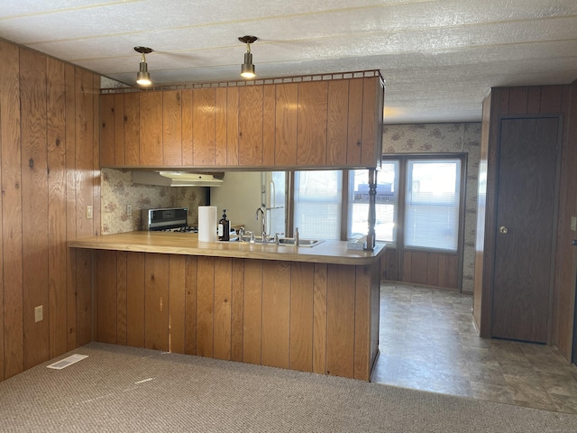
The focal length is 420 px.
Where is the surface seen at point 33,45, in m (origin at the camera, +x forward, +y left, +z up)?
(2.95, 1.78, 1.19)

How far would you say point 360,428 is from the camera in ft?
7.84

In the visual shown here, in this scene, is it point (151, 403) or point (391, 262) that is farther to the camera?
point (391, 262)

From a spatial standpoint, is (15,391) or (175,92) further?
(175,92)

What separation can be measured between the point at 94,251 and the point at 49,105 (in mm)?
1237

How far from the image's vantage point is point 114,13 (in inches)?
93.8

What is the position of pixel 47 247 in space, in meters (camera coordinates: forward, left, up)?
(3.21, 1.84, -0.24)

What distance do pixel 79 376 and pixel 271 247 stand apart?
1.64m

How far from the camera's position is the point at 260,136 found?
3.28 metres

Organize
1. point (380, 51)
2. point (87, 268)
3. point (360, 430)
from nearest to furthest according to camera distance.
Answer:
point (360, 430) → point (380, 51) → point (87, 268)

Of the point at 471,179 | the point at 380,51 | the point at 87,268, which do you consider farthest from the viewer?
the point at 471,179

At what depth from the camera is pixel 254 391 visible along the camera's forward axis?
110 inches

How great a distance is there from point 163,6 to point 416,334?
11.3ft

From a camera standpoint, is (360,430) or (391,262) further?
(391,262)

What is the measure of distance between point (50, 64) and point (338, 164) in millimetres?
2301

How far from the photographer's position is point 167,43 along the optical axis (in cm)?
287

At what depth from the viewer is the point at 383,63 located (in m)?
3.28

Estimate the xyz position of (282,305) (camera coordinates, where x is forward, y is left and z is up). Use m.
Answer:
(3.17, 0.04, -0.67)

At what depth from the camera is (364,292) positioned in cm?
298

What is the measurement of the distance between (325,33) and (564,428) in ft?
9.01

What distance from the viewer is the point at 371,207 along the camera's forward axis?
305 centimetres

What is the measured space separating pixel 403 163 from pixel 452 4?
4.04 meters

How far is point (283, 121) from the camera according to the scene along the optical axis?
10.5 feet
